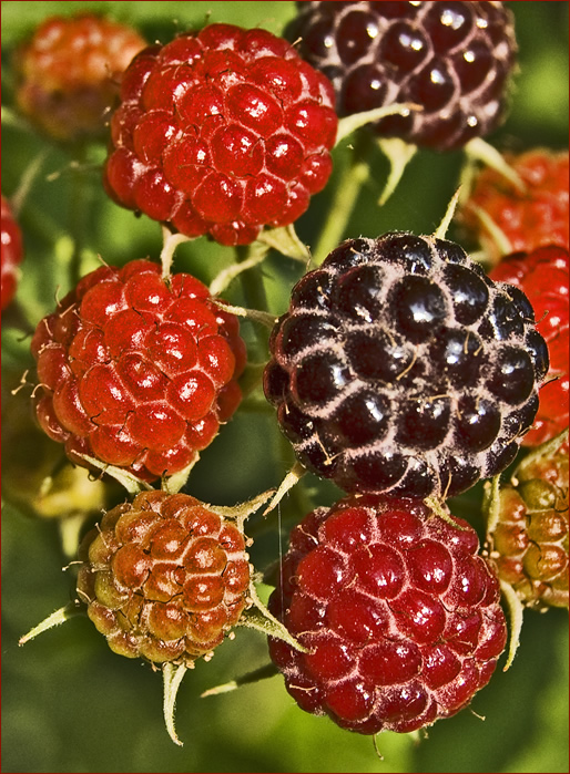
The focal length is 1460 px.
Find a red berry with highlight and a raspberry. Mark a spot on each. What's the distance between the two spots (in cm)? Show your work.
Red berry with highlight: pixel (385, 616), depth: about 7.0 cm
Raspberry: pixel (404, 368), depth: about 6.6 cm
Difference in the image plane: about 1.2 cm
Depth difference = 7.0 - 6.6 = 0.4 cm
Straight-line distance = sqrt(difference in the image plane^2 + depth difference^2) = sqrt(1.2^2 + 0.4^2) = 1.3 cm
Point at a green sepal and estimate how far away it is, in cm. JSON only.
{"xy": [53, 620], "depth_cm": 7.0}
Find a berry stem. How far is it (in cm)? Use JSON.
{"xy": [344, 198], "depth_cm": 9.2}
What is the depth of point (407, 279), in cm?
6.8
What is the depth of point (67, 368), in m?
0.074
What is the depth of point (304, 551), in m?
0.074
